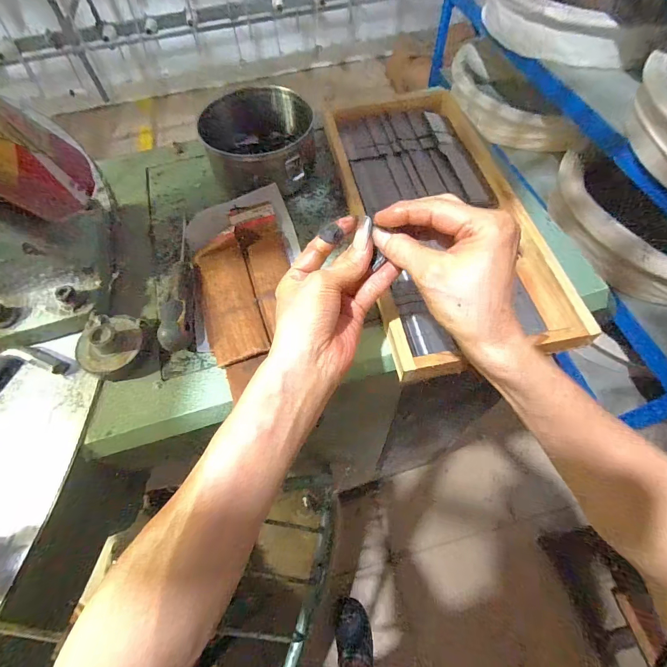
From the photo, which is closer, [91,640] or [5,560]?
[91,640]

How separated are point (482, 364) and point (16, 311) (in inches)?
18.00

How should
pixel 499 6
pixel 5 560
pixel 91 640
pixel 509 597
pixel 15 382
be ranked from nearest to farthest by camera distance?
pixel 91 640, pixel 5 560, pixel 15 382, pixel 509 597, pixel 499 6

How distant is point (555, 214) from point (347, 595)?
161.8 centimetres

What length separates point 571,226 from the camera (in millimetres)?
1347

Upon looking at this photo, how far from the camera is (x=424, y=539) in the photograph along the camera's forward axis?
4.718 feet

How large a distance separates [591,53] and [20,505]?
1997 mm

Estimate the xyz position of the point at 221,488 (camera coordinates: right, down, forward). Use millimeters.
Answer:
(-75, 103, 243)

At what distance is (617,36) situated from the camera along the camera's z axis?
4.172ft

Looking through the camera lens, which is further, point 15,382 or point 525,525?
point 525,525

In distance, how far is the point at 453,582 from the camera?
4.504 ft

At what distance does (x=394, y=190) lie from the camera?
1.591 feet

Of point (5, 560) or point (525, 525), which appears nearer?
point (5, 560)

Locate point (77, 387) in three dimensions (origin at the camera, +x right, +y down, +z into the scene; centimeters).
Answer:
(-26.1, 5.5, 37.3)

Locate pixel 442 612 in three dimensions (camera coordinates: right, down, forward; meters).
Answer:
(0.399, 1.020, 1.334)

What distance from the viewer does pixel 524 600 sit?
4.209 feet

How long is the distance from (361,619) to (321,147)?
1.485 m

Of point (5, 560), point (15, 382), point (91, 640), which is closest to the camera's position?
point (91, 640)

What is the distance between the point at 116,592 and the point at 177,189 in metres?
0.474

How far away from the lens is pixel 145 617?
0.725 ft

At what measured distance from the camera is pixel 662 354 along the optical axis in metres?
1.163

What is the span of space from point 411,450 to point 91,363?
4.432 ft

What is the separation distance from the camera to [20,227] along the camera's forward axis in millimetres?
339
